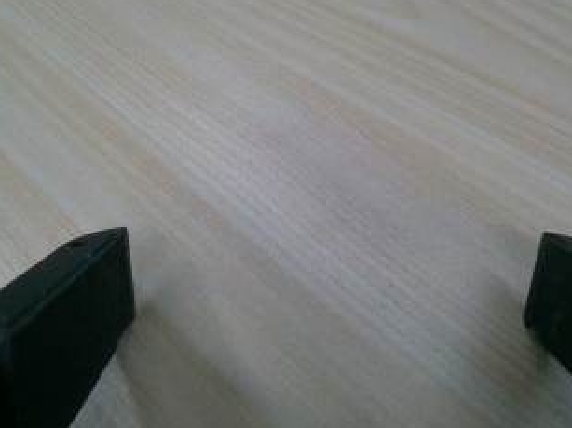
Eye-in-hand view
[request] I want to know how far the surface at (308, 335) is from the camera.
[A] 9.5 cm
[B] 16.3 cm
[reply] [A]
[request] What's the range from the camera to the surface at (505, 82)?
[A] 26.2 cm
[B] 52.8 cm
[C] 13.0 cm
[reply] [C]
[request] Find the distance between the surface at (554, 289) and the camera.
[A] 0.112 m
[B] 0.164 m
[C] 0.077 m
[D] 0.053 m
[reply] [C]
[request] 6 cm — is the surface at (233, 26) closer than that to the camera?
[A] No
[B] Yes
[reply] [A]
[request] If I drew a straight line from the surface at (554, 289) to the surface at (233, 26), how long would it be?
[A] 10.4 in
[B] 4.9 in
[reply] [B]
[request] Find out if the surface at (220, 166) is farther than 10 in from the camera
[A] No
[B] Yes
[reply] [A]
